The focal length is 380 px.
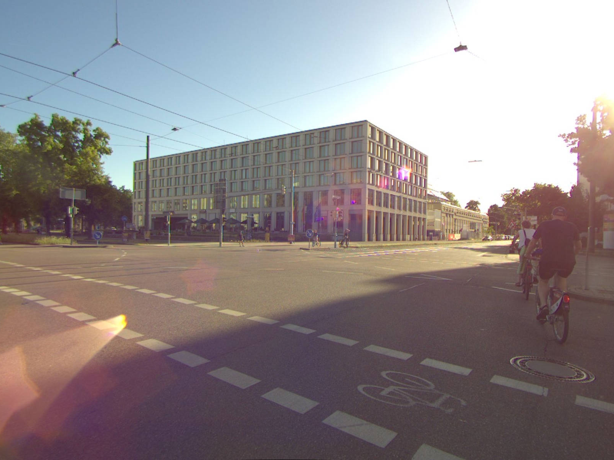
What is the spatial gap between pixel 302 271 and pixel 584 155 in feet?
86.3

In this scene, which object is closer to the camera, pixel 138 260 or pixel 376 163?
pixel 138 260

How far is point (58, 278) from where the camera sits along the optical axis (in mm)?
9330

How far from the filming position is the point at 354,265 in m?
14.6

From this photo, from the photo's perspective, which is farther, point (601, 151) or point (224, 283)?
point (601, 151)

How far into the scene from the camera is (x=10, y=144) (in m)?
61.0

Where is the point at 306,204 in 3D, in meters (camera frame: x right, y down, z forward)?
(-0.25, -4.79, 74.43)

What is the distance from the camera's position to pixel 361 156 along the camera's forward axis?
2951 inches

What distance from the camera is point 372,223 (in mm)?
78240

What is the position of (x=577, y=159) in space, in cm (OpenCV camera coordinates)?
(1919, -483, 2793)

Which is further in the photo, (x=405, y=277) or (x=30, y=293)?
(x=405, y=277)

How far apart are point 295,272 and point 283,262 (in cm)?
338

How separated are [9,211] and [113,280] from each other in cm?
6907

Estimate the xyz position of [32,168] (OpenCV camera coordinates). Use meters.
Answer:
(-38.17, -8.23, 50.68)

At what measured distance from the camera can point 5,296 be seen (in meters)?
6.78

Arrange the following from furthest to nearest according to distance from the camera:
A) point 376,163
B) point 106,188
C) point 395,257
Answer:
point 376,163
point 106,188
point 395,257

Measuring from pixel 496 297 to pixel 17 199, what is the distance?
246 feet

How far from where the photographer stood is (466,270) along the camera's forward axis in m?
14.1

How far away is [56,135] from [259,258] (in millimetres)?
46641

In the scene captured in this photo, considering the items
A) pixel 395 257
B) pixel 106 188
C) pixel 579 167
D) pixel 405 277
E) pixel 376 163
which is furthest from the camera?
pixel 376 163

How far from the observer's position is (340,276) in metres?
11.2

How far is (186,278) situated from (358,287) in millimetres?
4423

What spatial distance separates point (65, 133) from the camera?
50151 mm
